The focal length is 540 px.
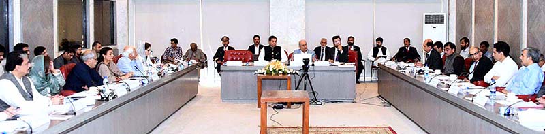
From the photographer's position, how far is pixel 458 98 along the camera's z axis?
4.60m

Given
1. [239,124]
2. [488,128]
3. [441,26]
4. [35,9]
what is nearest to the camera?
[488,128]

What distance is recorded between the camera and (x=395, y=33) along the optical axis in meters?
12.6

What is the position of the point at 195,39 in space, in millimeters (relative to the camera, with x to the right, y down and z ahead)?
(-1813, -639, 12672)

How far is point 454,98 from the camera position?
15.4 feet

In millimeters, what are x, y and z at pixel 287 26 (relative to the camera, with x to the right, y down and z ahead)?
(326, -911, 12039)

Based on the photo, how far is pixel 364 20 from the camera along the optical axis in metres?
12.6

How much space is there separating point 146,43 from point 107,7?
3148 mm

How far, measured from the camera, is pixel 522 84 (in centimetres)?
523

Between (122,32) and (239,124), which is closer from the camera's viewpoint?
(239,124)

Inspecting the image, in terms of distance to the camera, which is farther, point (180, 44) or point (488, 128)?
point (180, 44)

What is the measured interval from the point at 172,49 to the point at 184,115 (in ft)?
15.8

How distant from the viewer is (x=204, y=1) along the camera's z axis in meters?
12.6

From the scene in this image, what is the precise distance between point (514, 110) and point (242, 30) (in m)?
9.35

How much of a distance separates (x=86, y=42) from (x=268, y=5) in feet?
13.5

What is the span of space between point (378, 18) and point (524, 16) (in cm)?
474

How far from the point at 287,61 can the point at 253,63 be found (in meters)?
0.76

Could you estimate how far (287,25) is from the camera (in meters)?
12.0

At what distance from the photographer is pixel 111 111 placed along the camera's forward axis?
4379mm

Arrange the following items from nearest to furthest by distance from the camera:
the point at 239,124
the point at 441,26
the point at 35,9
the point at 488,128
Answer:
the point at 488,128, the point at 239,124, the point at 35,9, the point at 441,26

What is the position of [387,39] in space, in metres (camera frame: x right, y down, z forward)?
(2.69, -0.65, 12.66)

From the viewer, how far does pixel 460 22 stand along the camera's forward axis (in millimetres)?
11453

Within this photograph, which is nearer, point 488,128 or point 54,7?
point 488,128
